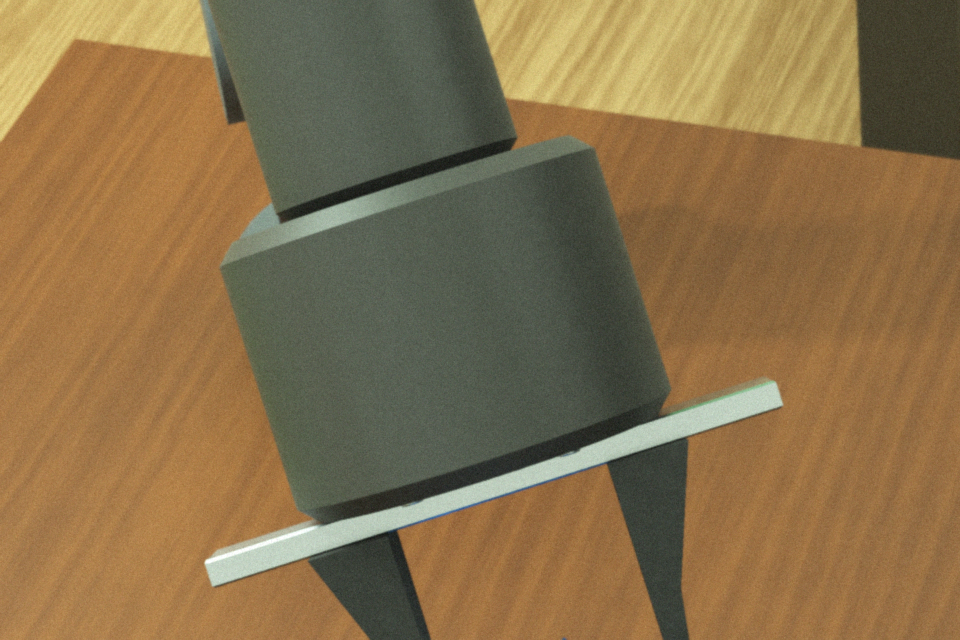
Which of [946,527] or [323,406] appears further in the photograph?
[946,527]

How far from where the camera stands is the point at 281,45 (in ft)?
2.128

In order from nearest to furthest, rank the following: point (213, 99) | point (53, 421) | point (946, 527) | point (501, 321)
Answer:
point (501, 321) → point (946, 527) → point (53, 421) → point (213, 99)

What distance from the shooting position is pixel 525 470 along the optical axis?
2.170ft

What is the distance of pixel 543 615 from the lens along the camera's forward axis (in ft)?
3.372

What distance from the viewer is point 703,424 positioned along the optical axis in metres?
0.661

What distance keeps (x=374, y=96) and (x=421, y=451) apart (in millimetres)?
73

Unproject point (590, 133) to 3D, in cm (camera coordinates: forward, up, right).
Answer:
(121.3, 7.1, 4.2)

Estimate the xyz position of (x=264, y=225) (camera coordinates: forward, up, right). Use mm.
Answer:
(1137, 34, -77)

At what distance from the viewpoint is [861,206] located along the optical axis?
3.819ft

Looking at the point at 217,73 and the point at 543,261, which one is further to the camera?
the point at 217,73

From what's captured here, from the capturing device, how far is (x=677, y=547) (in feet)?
2.157

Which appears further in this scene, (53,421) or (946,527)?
(53,421)

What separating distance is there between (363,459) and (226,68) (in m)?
0.402

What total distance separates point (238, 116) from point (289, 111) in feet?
1.298

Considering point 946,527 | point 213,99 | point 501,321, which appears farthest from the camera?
point 213,99

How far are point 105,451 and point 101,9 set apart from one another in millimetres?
1515

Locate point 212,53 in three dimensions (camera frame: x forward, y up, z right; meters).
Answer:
(1.054, 0.088, -0.089)

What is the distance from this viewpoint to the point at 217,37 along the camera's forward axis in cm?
101.6

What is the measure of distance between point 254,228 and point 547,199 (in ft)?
1.651

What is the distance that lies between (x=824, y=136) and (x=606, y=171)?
1.189 meters

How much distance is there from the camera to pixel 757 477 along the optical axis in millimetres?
1065

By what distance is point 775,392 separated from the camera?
66.1 cm
